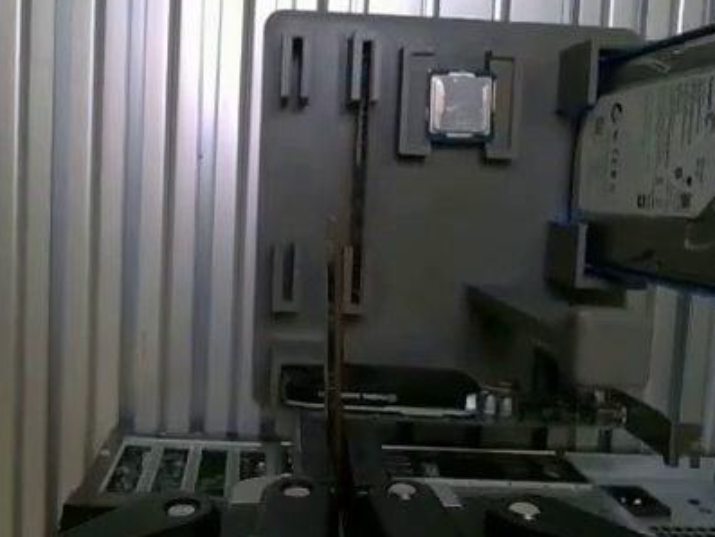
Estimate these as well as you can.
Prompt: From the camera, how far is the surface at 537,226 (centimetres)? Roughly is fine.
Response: 40

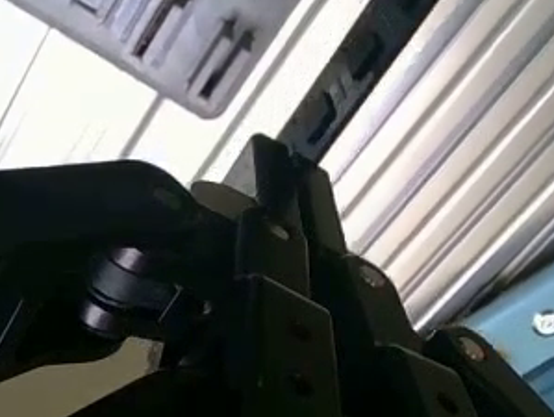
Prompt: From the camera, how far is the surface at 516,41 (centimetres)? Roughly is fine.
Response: 36

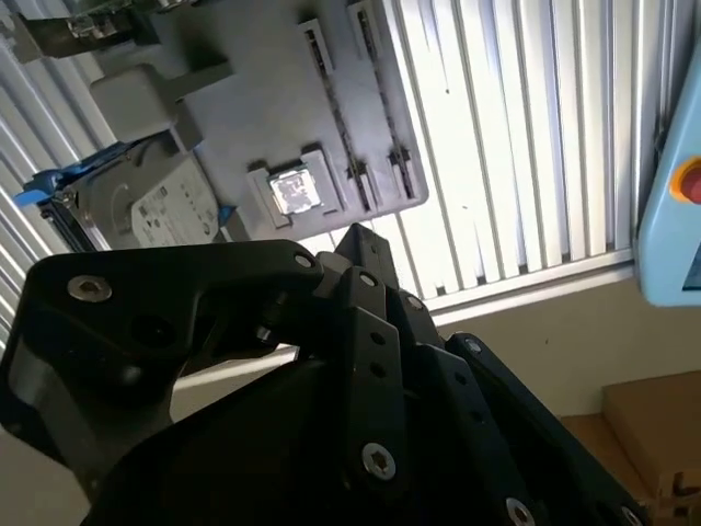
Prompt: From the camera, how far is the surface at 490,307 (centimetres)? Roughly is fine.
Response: 43

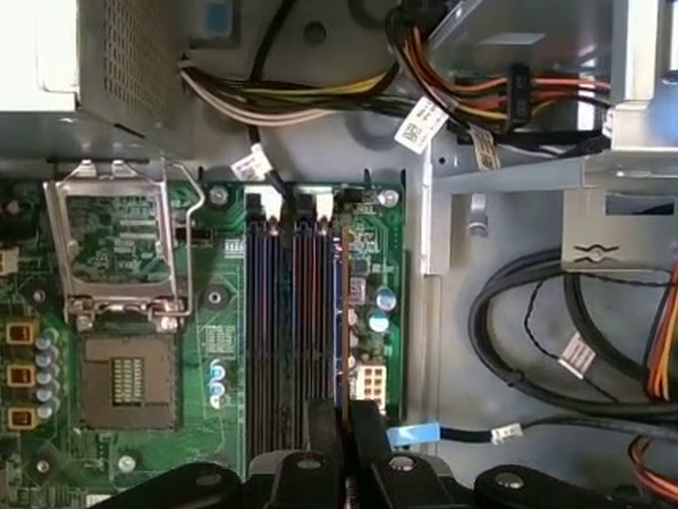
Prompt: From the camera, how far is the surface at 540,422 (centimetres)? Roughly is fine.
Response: 28

